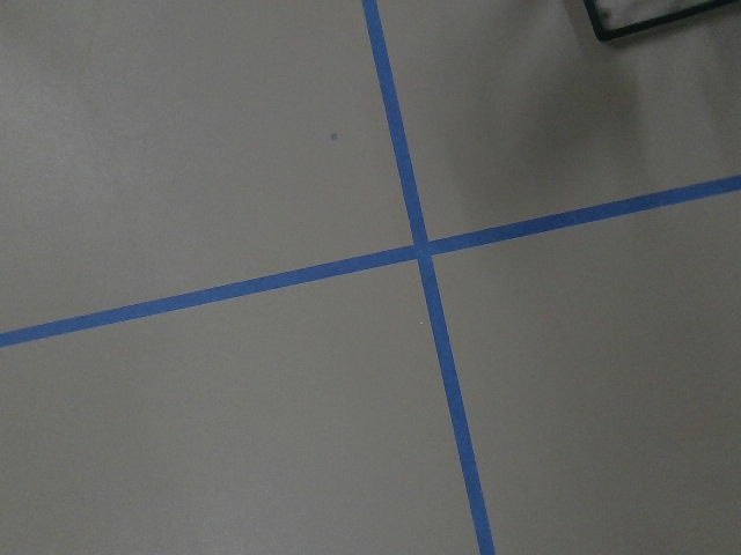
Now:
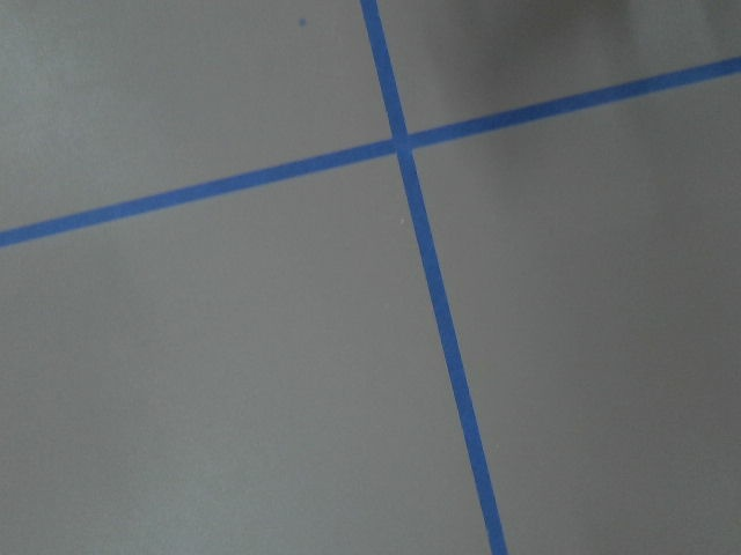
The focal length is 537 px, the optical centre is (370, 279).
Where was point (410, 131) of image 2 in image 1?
[430, 238]
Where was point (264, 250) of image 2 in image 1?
[293, 344]
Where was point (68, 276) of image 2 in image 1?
[115, 363]
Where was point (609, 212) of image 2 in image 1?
[620, 319]
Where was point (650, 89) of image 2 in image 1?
[660, 203]
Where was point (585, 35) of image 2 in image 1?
[597, 152]
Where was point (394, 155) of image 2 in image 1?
[415, 260]
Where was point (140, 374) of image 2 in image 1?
[175, 455]
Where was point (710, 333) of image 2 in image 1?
[720, 439]
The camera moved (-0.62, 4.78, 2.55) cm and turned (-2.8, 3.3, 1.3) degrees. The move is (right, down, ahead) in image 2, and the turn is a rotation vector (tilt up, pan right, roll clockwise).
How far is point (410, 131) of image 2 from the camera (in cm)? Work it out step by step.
In image 1: (430, 238)
Lens distortion: small
Without the rotation = (430, 238) rotated by (2.8, -3.3, -1.3) degrees = (398, 211)
Parallax in y = 211 − 131 = 80 px
Pixels from centre = 211 − 279 = -68 px
Depth = (focal length × move down − pixels from centre × move ahead) / parallax = (537 × 4.78 − (-68) × 2.55) / 80 = (2566.86 − (-173.4)) / 80 = 2740.26 / 80 = 34.3 cm
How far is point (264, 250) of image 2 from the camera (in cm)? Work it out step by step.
In image 1: (293, 344)
Lens distortion: small
Without the rotation = (293, 344) rotated by (2.8, -3.3, -1.3) degrees = (263, 320)
Parallax in y = 320 − 250 = 70 px
Pixels from centre = 320 − 279 = 41 px
Depth = (focal length × move down − pixels from centre × move ahead) / parallax = (537 × 4.78 − 41 × 2.55) / 70 = (2566.86 − 104.55) / 70 = 2462.31 / 70 = 35.2 cm
